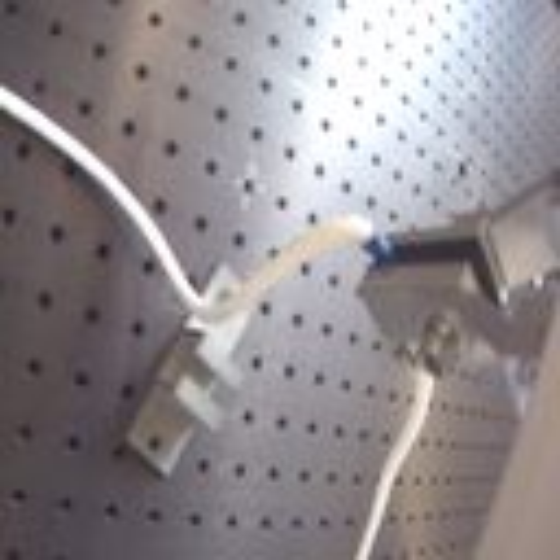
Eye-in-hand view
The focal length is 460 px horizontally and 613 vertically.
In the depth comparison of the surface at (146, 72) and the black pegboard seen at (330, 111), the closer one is the surface at (146, 72).
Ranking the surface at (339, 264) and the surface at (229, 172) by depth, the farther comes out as the surface at (339, 264).
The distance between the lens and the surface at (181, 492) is 9.5 inches.
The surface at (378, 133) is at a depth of 12.9 inches.
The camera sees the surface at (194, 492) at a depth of 9.7 inches.
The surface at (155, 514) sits 9.4 inches from the camera.
